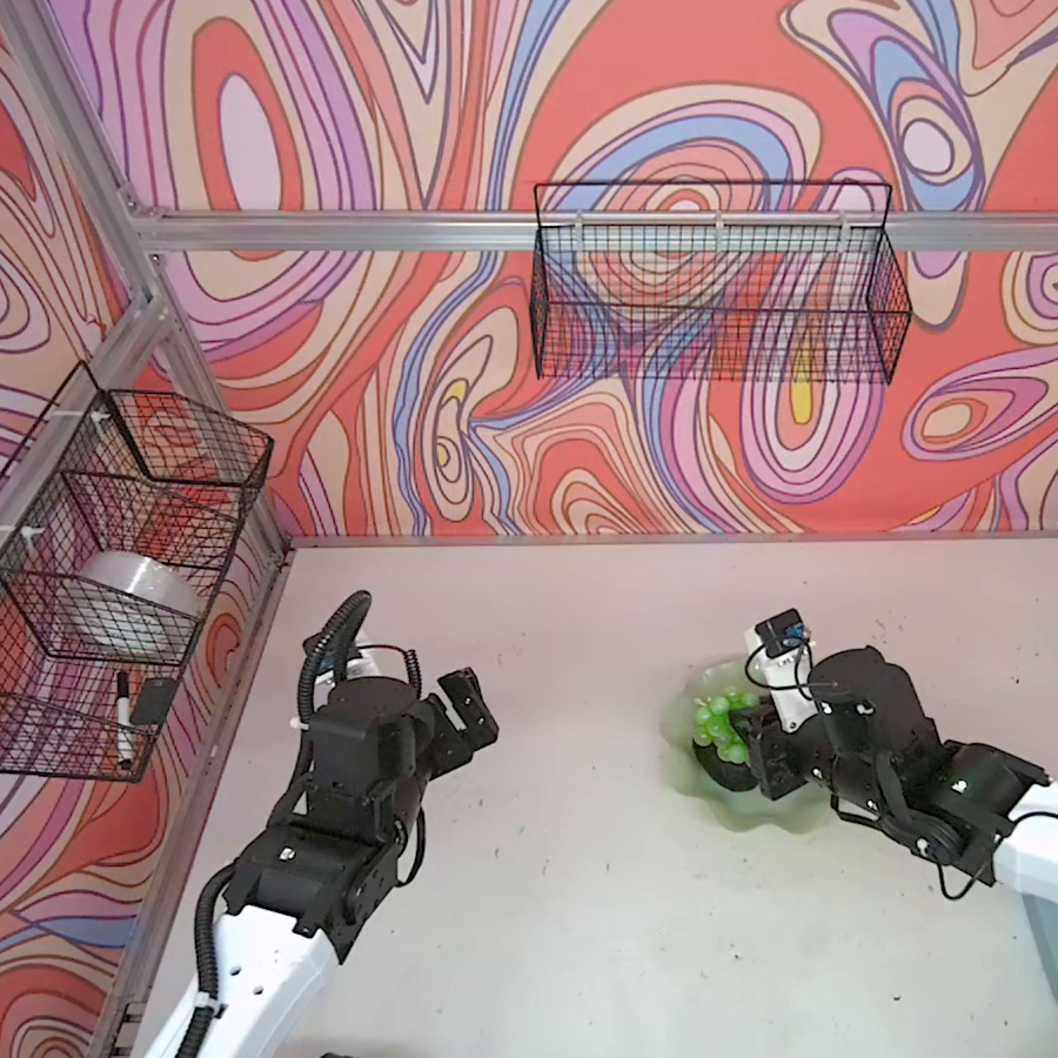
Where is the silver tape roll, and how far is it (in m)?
(163, 595), 0.747 m
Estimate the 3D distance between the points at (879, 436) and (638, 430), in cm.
32.3
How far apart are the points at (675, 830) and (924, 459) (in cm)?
63.4
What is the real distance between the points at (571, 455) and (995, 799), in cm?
77.3
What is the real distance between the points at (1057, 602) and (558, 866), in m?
0.763
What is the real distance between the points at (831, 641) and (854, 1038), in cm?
48.6
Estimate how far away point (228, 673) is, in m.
1.141
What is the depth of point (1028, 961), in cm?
86.7
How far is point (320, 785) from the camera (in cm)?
56.1
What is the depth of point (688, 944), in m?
0.869
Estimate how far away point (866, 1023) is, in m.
0.832
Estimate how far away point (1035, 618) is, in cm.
116.2
